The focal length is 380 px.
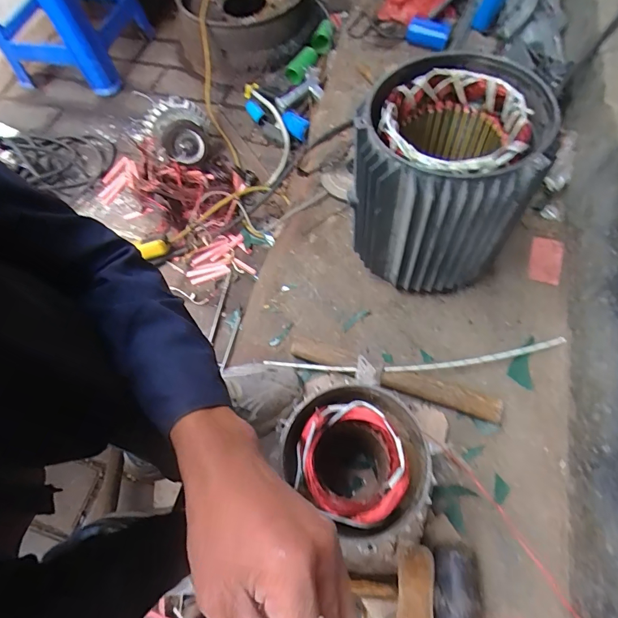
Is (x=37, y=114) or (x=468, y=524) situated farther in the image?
(x=37, y=114)

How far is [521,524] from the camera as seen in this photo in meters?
0.513

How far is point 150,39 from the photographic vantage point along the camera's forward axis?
1533 millimetres

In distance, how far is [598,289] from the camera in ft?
1.807

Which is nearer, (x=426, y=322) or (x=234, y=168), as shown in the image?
(x=426, y=322)

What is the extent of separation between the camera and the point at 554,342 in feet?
1.973

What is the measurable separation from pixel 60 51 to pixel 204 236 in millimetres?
932

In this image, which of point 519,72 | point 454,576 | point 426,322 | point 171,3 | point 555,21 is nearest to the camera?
point 454,576

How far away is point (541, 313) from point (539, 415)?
16.9 centimetres

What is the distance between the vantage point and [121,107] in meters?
1.268

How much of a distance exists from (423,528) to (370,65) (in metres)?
1.002

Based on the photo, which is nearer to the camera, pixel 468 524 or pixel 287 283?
pixel 468 524

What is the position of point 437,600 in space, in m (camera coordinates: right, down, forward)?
(0.148, 0.336, 0.440)

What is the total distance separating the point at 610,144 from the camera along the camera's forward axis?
0.589m

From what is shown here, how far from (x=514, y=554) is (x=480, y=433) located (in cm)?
15.0

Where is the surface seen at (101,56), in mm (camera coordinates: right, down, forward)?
(-700, -851, 1283)

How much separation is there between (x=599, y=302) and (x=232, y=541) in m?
0.587

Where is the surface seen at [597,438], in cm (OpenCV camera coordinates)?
(36.5, 16.5, 48.3)

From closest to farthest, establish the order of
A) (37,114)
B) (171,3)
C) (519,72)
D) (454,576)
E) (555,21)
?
(454,576)
(519,72)
(555,21)
(37,114)
(171,3)

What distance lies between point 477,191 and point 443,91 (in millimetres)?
194

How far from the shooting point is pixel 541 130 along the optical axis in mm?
482

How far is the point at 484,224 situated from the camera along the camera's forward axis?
485mm

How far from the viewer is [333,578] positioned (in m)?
0.204
